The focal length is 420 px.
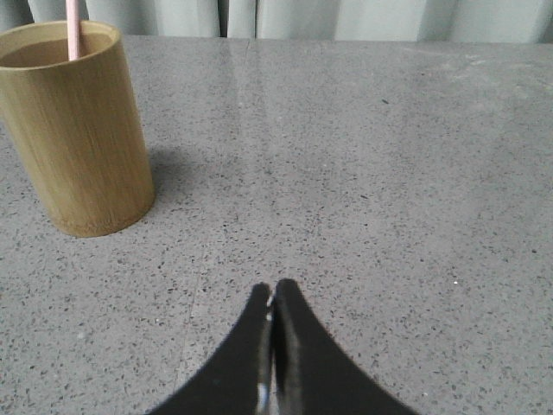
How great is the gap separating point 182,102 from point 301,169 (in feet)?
0.58

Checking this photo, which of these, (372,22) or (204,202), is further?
(372,22)

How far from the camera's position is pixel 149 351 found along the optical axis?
24.4 centimetres

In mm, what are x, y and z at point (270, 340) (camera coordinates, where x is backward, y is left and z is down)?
(-87, 1, 29)

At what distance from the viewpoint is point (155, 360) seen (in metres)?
0.24

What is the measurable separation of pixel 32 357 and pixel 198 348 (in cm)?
9.2

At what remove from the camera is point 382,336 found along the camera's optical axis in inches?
9.91

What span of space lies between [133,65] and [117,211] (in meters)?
0.31

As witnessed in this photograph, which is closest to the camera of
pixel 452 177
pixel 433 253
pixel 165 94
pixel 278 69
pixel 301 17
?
pixel 433 253

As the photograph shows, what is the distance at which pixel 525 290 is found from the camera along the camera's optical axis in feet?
0.91

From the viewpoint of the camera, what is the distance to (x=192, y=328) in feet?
0.84

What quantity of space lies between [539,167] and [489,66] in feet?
0.74

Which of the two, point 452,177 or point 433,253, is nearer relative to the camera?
point 433,253

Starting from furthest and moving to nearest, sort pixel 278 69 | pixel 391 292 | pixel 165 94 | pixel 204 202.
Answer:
1. pixel 278 69
2. pixel 165 94
3. pixel 204 202
4. pixel 391 292

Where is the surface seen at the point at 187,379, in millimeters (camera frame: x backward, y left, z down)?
(-231, 47, 98)

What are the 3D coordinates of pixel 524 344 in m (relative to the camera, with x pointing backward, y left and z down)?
(-0.249, -0.145, 0.085)

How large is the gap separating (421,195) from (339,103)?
0.554ft

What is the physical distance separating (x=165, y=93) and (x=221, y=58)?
117 mm

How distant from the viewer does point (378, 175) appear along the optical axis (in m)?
0.37

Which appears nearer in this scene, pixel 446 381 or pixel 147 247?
pixel 446 381

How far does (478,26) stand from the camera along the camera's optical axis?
61.8 centimetres

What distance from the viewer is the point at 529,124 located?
17.30 inches

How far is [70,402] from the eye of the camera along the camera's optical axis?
22.2cm
